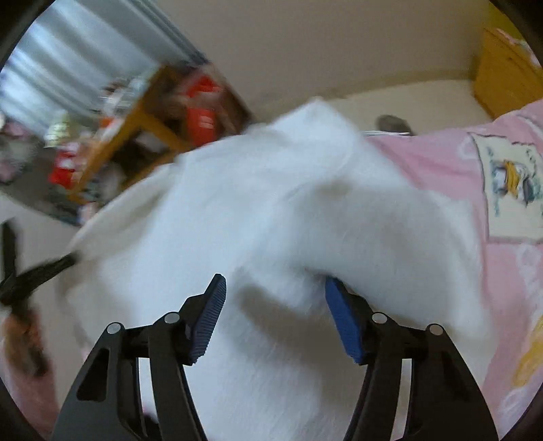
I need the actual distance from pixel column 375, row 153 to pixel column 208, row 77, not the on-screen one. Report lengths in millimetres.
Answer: 1093
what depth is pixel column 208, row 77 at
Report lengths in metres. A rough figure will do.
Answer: 0.86
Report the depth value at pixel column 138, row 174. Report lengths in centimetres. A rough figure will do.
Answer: 112
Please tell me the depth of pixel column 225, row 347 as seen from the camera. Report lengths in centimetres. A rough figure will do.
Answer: 12
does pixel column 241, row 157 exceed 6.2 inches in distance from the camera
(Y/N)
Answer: Y
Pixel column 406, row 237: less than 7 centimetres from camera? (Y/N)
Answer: N
